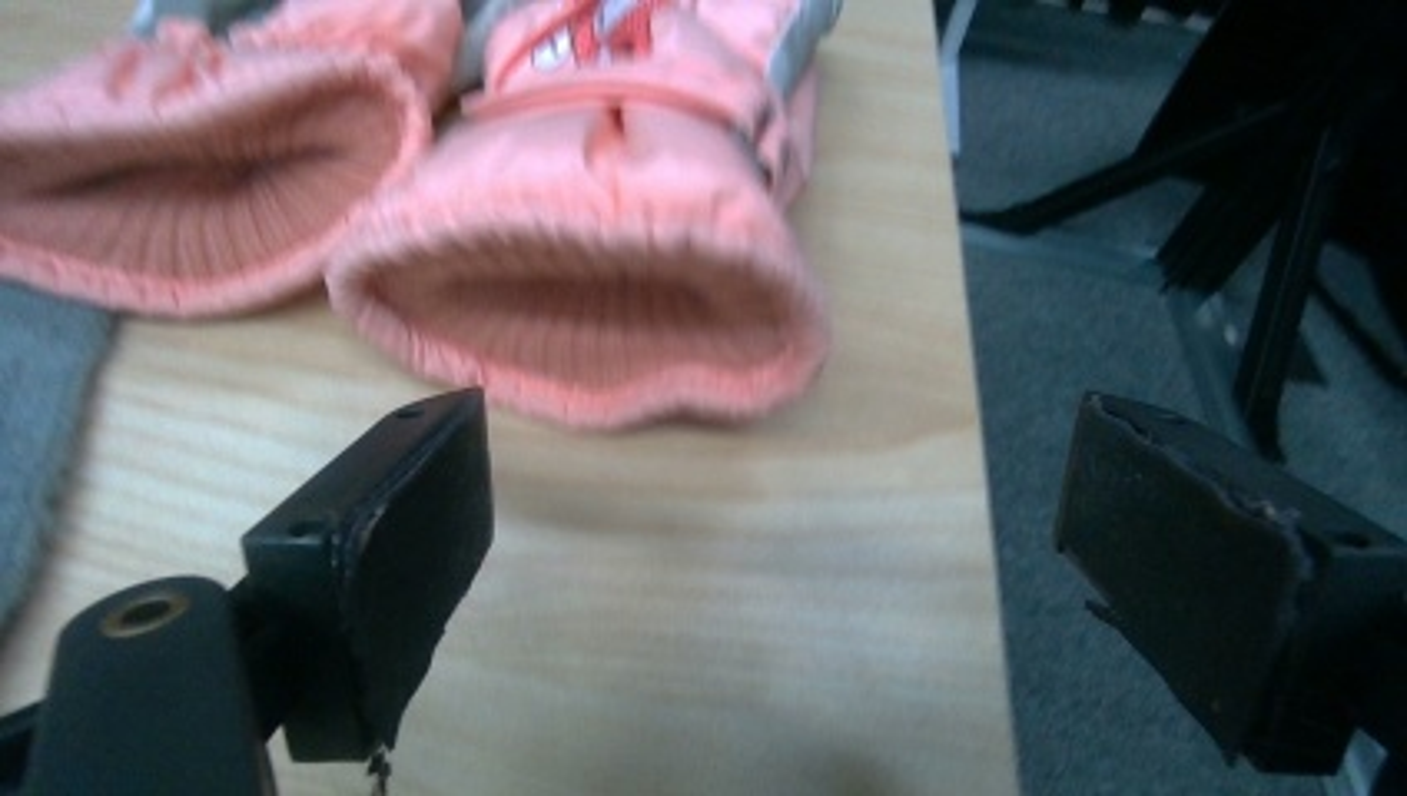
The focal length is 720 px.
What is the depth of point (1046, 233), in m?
1.237
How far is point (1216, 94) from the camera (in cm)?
103.3
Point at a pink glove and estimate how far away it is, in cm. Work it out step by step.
Pixel: (618, 137)
Edge pixels: (370, 213), (781, 213)
Size in pixels = 781 - 370 = 411 px
Real size ≈ 7.5 cm
Distance = focal length * real size / size in pixels = 720 * 7.5 / 411 = 13.1 cm
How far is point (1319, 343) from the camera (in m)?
1.142
